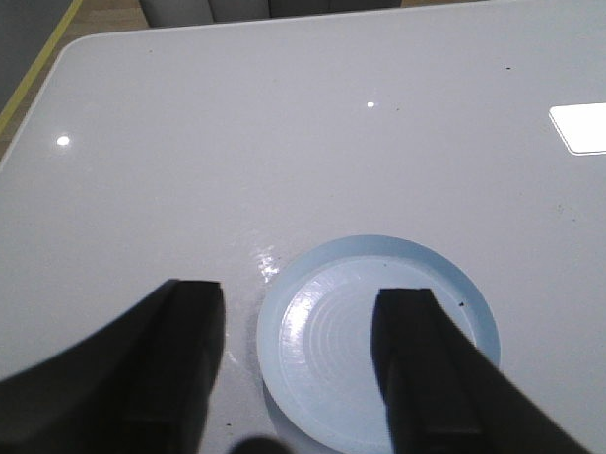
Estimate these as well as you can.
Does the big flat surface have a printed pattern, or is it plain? The surface is plain, with a few bright spots of reflected light on it.
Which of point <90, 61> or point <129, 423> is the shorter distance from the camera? The closer one is point <129, 423>.
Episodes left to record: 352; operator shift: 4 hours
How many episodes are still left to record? 352 episodes
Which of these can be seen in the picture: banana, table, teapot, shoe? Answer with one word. Table
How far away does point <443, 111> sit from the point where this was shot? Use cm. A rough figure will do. The camera is 56 cm from point <443, 111>.
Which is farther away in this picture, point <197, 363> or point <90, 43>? The more distant is point <90, 43>.
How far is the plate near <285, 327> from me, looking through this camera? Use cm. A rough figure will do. The depth is 40 cm.
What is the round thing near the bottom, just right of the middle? A pale blue plate
